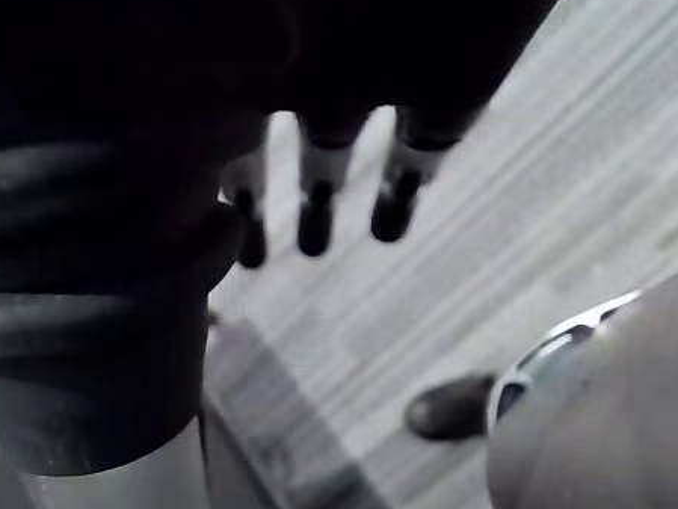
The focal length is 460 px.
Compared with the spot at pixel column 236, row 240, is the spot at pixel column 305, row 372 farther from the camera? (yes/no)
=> Yes.
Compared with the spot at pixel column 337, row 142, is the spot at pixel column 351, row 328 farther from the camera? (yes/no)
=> Yes.
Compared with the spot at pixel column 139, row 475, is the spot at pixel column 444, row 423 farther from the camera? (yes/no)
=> Yes.
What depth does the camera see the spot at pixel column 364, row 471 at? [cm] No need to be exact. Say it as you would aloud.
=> Fifty-five centimetres.
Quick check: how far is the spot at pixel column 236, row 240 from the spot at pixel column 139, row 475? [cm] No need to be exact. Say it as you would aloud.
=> Four centimetres.
